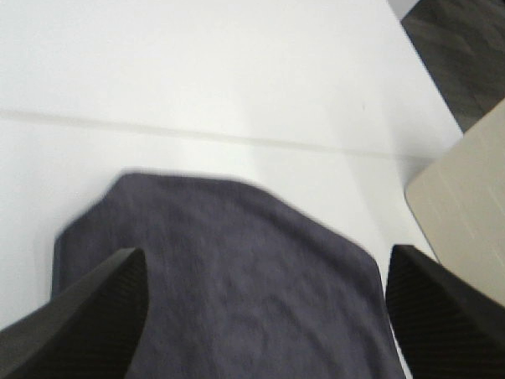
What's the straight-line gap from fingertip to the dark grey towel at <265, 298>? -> About 0.296 meters straight-line.
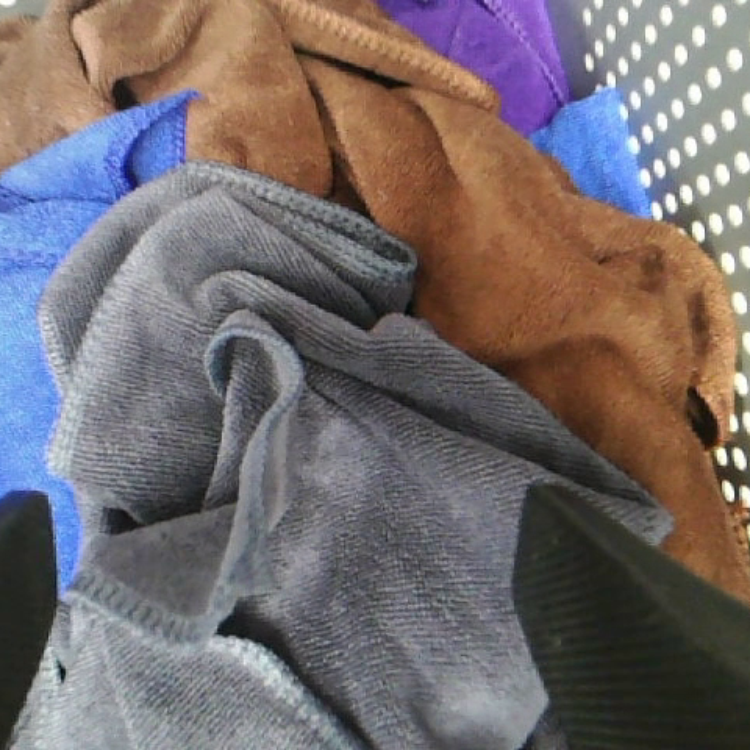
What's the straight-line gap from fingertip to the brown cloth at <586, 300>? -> About 0.102 meters straight-line.
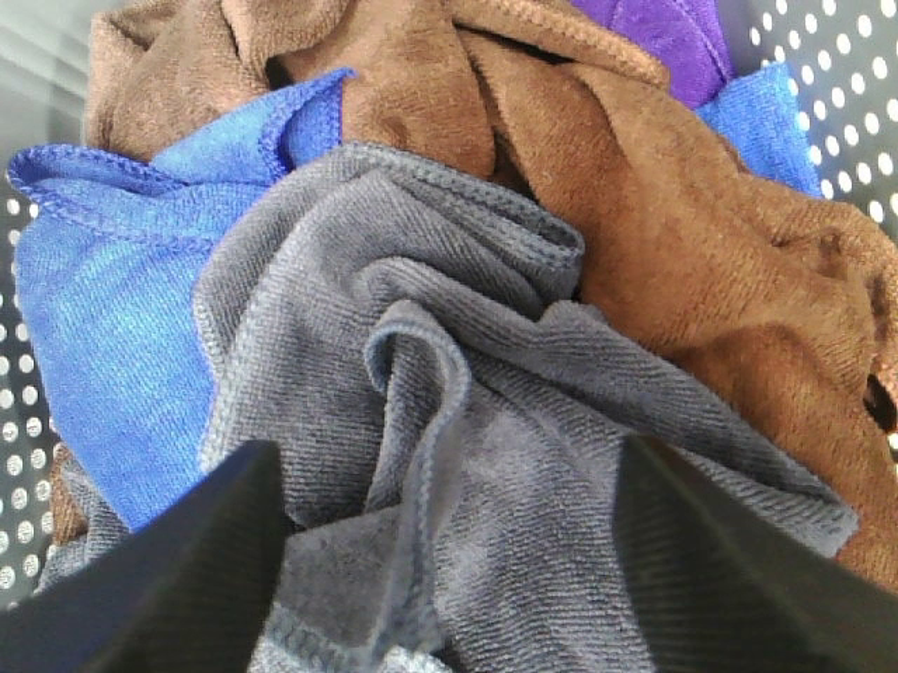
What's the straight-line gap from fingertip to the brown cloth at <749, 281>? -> About 0.084 meters straight-line.
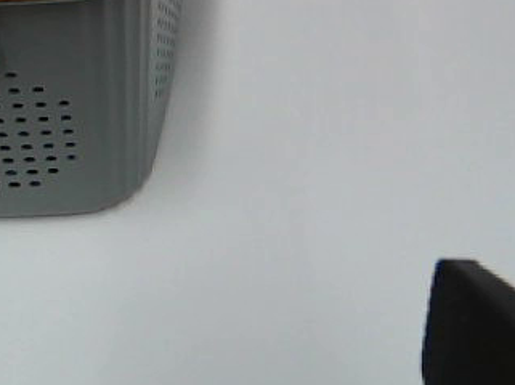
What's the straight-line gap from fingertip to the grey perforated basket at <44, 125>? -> About 0.256 meters straight-line.
